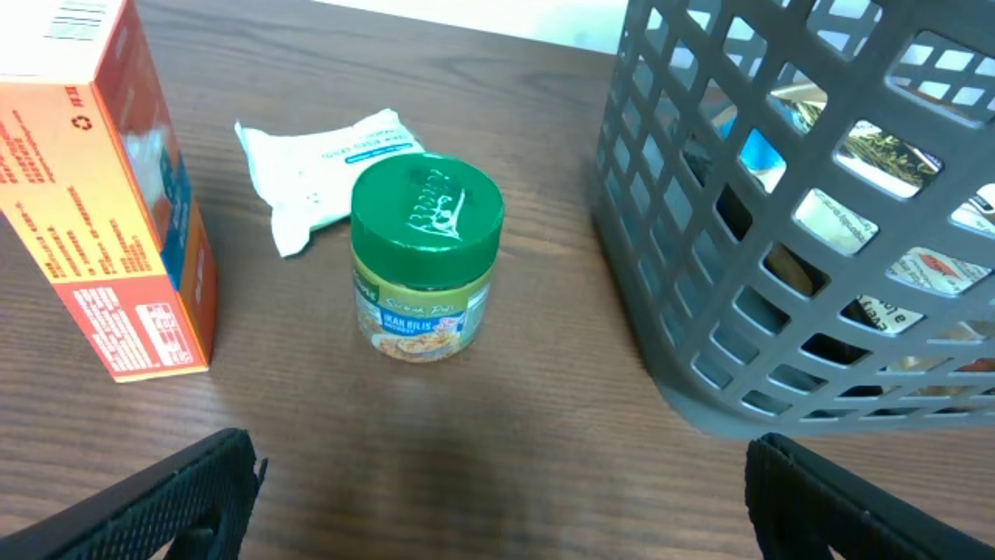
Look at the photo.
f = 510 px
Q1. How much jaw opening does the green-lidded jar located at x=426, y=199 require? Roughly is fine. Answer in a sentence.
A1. Measured across, the green-lidded jar located at x=426, y=199 comes to 6 centimetres.

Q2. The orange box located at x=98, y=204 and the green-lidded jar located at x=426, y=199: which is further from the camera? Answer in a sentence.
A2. Between the orange box located at x=98, y=204 and the green-lidded jar located at x=426, y=199, the object deeper in the scene is the green-lidded jar.

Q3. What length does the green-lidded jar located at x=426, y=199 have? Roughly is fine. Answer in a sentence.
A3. Taking its longest dimension, the green-lidded jar located at x=426, y=199 measures about 10 centimetres.

